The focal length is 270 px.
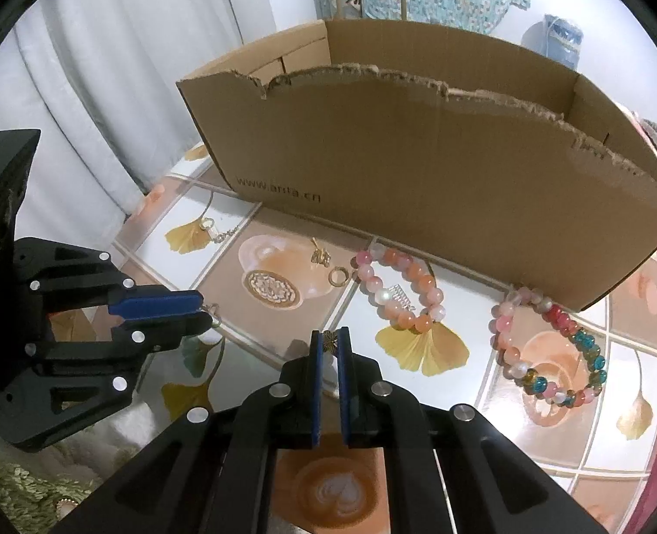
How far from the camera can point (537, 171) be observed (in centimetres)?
7.7

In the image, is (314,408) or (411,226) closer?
(314,408)

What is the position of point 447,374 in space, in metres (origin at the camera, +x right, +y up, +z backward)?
(0.063, -0.056, -0.122)

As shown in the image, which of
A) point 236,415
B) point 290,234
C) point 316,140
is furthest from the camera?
point 290,234

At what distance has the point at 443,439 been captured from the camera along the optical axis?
0.06 m

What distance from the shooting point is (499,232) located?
0.12 metres

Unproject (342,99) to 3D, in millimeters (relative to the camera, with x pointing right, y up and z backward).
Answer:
(6, 70, -96)

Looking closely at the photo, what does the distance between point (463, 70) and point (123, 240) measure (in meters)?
0.40

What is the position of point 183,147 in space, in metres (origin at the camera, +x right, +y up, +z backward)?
(-0.692, 0.574, -1.051)

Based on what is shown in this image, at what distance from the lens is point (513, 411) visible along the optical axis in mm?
103

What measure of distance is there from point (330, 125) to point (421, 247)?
9.2 centimetres

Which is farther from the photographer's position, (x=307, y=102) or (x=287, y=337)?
(x=287, y=337)

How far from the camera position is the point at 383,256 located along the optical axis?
0.16 metres

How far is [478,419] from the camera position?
0.06 m

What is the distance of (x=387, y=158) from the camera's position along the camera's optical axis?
11.5 cm

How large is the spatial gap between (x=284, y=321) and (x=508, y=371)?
0.436 feet

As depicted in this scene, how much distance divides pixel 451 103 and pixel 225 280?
0.16 m

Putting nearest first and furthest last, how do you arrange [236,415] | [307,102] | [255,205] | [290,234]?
[236,415] → [307,102] → [290,234] → [255,205]

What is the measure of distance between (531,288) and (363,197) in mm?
121

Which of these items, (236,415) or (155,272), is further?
(155,272)

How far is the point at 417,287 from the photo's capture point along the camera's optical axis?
0.15 metres

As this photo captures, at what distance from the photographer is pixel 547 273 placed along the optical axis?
11.4 cm

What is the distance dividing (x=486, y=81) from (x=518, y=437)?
312 millimetres
